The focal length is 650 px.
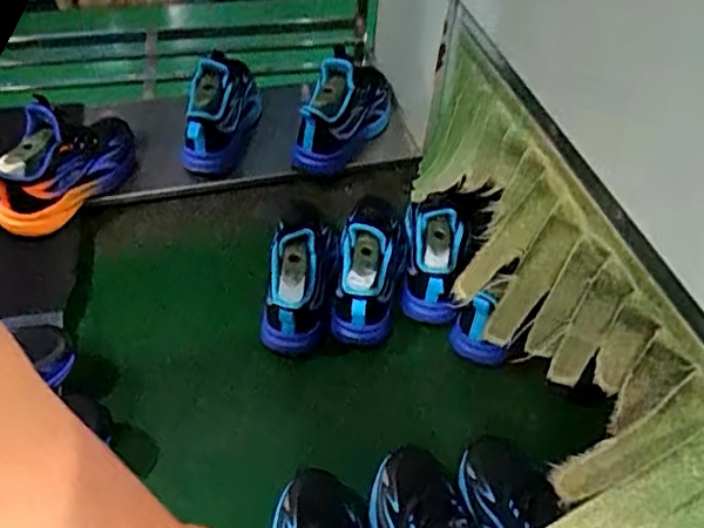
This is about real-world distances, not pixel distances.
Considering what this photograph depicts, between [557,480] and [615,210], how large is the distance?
245mm

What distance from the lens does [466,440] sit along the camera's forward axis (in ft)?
2.405

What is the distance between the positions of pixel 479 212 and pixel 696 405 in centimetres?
31.5

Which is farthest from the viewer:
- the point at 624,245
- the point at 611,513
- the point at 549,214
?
the point at 549,214

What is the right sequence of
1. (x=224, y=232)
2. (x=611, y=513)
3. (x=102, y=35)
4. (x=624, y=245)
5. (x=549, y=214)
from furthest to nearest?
(x=102, y=35), (x=224, y=232), (x=549, y=214), (x=624, y=245), (x=611, y=513)

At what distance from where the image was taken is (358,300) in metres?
0.730

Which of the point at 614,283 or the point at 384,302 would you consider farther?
the point at 384,302

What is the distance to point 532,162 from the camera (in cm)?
71.0

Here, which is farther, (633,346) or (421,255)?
(421,255)

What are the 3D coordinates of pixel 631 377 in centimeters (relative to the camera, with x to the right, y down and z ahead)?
(25.6, 10.4, 61.8)

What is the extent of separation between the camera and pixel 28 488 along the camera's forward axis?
0.241 m

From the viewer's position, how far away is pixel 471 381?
2.546 feet

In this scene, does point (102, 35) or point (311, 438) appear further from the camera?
point (102, 35)

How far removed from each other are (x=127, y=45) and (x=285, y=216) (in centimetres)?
75.5

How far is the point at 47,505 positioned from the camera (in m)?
0.247

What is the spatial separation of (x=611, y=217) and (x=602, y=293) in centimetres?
7.6

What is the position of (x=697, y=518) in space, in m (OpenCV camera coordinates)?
(0.259, 0.191, 0.510)

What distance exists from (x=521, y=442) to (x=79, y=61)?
1224 millimetres

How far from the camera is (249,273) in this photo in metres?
0.881

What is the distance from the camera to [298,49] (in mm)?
1278

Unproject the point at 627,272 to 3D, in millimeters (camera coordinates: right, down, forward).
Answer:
(246, 8, 605)

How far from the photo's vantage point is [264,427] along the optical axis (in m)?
0.851

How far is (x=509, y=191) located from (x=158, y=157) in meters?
0.845
